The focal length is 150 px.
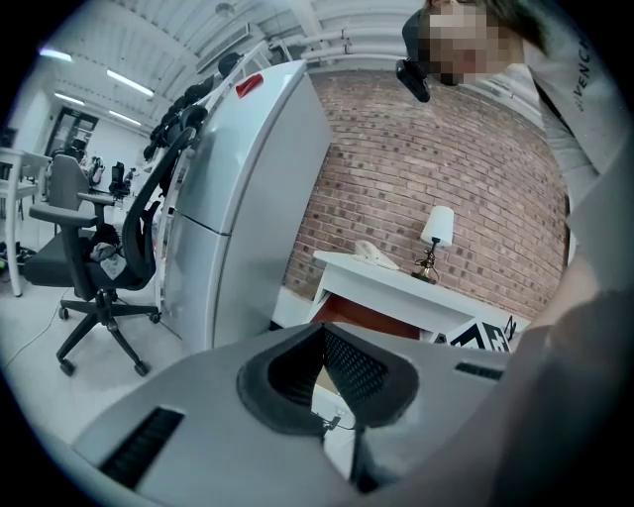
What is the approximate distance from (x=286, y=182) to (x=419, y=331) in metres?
0.755

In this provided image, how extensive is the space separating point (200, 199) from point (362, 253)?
735 millimetres

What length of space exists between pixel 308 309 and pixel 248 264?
53.0 cm

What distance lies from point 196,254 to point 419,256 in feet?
3.533

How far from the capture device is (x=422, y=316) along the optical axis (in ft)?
0.920

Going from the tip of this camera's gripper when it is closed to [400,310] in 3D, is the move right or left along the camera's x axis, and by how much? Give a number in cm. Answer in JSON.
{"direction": "right", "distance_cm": 18.0}

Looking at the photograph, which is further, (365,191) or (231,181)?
(365,191)

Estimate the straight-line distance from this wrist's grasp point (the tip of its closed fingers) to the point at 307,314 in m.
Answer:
0.928

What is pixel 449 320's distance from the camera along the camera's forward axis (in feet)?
0.808

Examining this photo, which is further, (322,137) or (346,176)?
(346,176)

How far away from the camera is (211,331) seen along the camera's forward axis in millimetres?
508

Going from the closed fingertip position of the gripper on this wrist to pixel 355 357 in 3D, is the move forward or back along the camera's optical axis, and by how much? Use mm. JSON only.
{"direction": "back", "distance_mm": 46}

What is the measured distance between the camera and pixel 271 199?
61.7 centimetres

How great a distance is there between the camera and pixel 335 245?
0.921 metres

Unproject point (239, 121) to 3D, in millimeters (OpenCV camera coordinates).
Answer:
(-322, -526, 449)

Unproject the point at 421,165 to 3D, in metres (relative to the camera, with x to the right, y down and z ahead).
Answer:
(0.637, -0.527, 0.744)

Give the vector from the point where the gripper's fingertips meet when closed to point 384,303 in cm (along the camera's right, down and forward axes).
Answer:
(14.6, 7.0, 21.0)

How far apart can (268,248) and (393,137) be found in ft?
3.506

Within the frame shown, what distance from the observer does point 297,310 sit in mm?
980

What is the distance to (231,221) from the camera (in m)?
0.467

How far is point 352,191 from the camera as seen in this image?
35.21 inches

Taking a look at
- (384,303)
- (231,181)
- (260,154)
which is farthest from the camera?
(260,154)

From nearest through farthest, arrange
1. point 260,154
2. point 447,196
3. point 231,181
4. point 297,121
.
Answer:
1. point 231,181
2. point 260,154
3. point 297,121
4. point 447,196

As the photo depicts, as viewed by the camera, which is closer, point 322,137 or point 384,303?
point 384,303

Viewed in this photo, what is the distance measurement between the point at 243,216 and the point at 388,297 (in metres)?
0.534

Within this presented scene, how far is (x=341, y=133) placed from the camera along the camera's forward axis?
3.036ft

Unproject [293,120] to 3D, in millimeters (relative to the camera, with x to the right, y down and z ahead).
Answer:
(-108, -569, 523)
